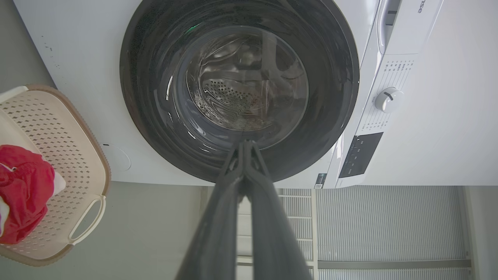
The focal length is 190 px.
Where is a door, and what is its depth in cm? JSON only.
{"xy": [148, 97], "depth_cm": 42.2}
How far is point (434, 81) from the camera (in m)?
0.43
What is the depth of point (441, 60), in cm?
40.0
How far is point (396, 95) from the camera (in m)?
0.42
